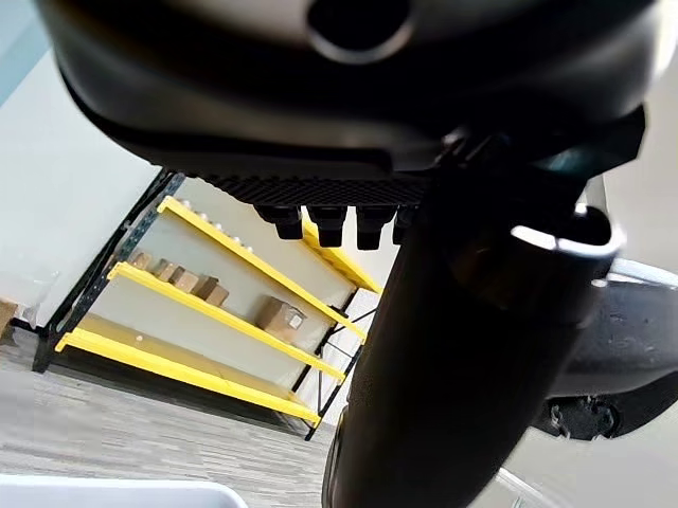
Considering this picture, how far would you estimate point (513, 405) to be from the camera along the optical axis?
0.215ft

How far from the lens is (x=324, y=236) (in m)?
0.148

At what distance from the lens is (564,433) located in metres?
0.247

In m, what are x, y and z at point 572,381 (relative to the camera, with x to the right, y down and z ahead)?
(0.062, 0.032, 0.091)

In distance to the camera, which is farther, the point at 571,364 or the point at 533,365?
the point at 571,364

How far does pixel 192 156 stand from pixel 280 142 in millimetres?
19

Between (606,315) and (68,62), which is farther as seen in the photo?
(606,315)

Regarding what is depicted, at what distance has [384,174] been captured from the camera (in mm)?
64

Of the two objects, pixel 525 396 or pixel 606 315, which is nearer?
pixel 525 396

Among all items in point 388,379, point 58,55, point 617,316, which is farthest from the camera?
point 617,316

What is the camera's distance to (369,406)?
0.079 m

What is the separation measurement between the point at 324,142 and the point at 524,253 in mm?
41

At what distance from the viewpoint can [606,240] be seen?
0.199 feet

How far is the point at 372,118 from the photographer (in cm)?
5.4

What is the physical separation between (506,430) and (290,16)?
83mm

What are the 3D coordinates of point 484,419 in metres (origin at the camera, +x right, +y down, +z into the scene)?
(0.027, 0.031, 0.066)

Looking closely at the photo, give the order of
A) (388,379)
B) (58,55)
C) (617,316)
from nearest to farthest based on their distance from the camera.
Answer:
(58,55), (388,379), (617,316)

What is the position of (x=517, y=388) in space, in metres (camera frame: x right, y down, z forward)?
(0.033, 0.024, 0.064)

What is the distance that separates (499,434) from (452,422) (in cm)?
1.1

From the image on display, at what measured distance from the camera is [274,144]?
5.9 cm

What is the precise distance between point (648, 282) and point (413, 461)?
101mm

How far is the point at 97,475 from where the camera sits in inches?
36.43

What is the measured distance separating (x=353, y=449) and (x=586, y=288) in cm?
6.5
